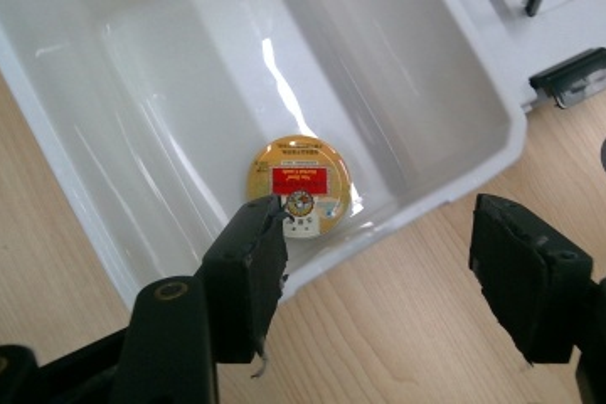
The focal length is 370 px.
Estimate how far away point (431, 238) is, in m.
0.281
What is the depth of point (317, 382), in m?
0.254
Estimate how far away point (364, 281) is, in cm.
26.8
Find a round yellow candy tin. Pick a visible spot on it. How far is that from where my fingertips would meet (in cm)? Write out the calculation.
Where the fingertips would meet: pixel (378, 223), depth ≈ 11.2 cm
Round yellow candy tin: pixel (298, 170), depth ≈ 23.9 cm
Ahead = object depth - fingertip depth = 23.9 - 11.2 = 12.7 cm
Right of the fingertips ≈ -4.2 cm
Down from the fingertips ≈ -2.7 cm
Distance = √(ahead² + right² + down²) = √(12.7² + (-4.2)² + (-2.7)²) = 13.6 cm
